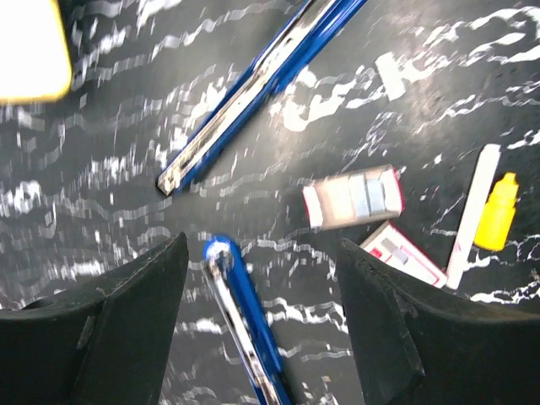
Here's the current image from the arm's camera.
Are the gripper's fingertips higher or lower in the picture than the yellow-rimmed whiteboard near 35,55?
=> lower
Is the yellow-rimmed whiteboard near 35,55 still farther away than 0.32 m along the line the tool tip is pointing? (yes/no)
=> no
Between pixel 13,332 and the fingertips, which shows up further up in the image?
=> the fingertips
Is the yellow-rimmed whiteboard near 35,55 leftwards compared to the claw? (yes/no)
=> yes
